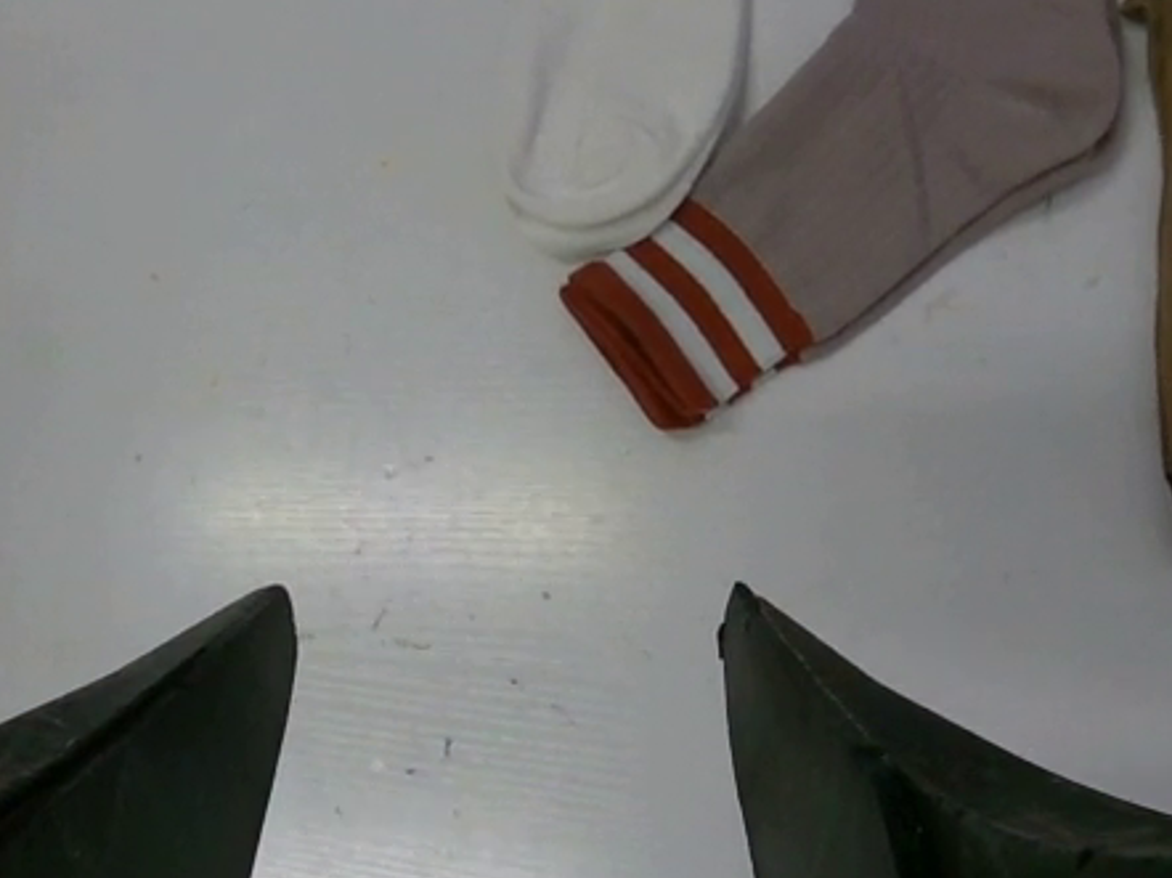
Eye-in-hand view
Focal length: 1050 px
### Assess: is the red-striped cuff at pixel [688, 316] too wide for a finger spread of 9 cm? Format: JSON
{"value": false}

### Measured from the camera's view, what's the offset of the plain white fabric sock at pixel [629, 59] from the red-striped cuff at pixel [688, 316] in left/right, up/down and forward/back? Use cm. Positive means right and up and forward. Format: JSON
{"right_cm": -1.7, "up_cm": 9.7, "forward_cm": 2.5}

